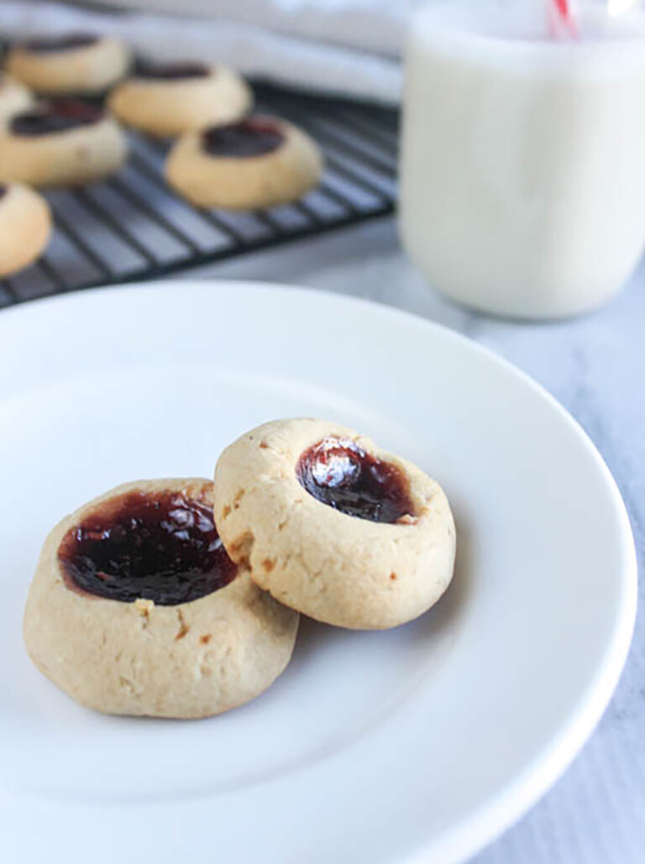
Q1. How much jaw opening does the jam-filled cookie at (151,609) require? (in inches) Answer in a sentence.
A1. Side to side, the width of the jam-filled cookie at (151,609) is about 1.8 inches.

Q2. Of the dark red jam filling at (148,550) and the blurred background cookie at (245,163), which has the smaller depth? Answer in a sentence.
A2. Of the blurred background cookie at (245,163) and the dark red jam filling at (148,550), the one nearer the lens is the dark red jam filling.

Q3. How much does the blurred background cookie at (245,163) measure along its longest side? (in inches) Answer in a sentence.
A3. The physical length of the blurred background cookie at (245,163) comes to roughly 1.8 inches.

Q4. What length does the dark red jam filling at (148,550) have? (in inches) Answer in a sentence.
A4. At its longest, the dark red jam filling at (148,550) measures roughly 1.2 inches.

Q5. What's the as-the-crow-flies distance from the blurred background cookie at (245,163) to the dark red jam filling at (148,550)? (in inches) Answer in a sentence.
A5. The segment joining the blurred background cookie at (245,163) and the dark red jam filling at (148,550) has a length of 7.1 inches.

